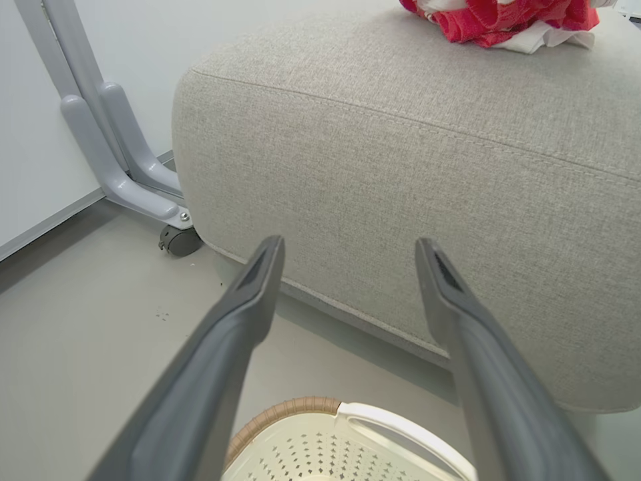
1. How far is the seat @ (480, 166) from where the picture was taken? Reply in plain English.
It's 0.22 m away.
2. quick check: the castor @ (180, 241) or point (34, 459) closer to cam? Reply in plain English.
The closer one is point (34, 459).
3. Is the gap between the camera and point (99, 118) smaller than 0.4 m?
No
4. Please determine how far apart the seat @ (480, 166) and the castor @ (180, 241) are. Reply in plain English.
Straight line: 0.49 m.
5. farther from camera: point (231, 357) than point (336, 276)?
No
6. So how far away from us is point (324, 454) in this picture? Reply in plain English.
Looks like 0.30 m.
7. What depth would a depth sensor at the camera report for point (97, 174)? Reply in plain English.
Its depth is about 0.58 m.
